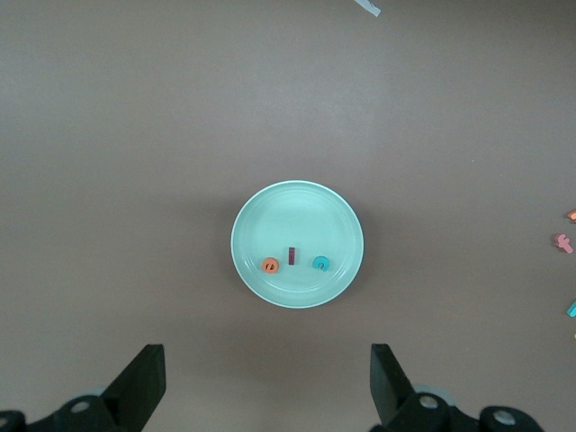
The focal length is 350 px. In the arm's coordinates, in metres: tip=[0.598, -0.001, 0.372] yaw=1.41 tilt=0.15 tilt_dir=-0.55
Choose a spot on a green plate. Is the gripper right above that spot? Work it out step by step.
Green plate: pixel (301, 215)
Going straight down, the gripper lands at: (297, 205)
Error right in the image ≈ 0.004 m
Error up in the image ≈ -0.016 m
Image right, in the arm's axes = (cos(yaw), sin(yaw)) = (cos(1.41), sin(1.41)) = (0.160, 0.987)
Image up, in the arm's axes = (-sin(yaw), cos(yaw)) = (-0.987, 0.160)
Move = error right · image right + error up · image up = 0.004 · (0.160, 0.987) + (-0.016) · (-0.987, 0.160) = (0.016, 0.001) m
Target = tip + move = (0.598, -0.001) + (0.016, 0.001) = (0.614, 0.000) m
Length of the move = √(0.016² + 0.001²) = 0.016 m
Lined up (within 0.02 m)? 0.016 < 0.02, so yes
